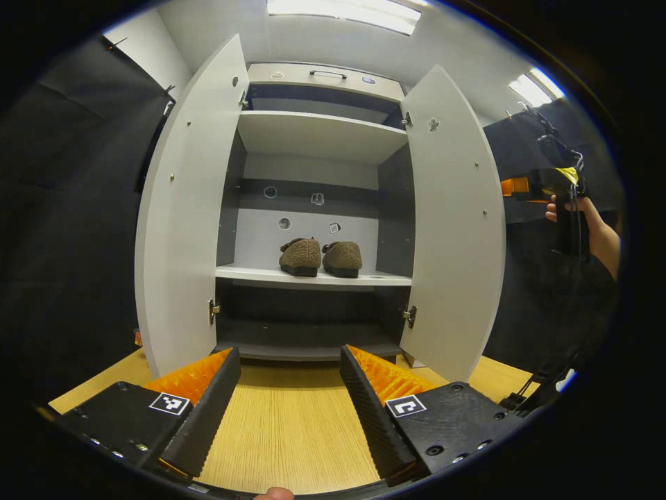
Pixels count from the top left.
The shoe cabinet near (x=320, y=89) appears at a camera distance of 49.8 cm.
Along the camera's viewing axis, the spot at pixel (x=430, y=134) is 41.5 cm out.
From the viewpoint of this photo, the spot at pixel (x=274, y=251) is 70.1 cm away.
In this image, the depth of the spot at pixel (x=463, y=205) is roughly 34.6 cm.
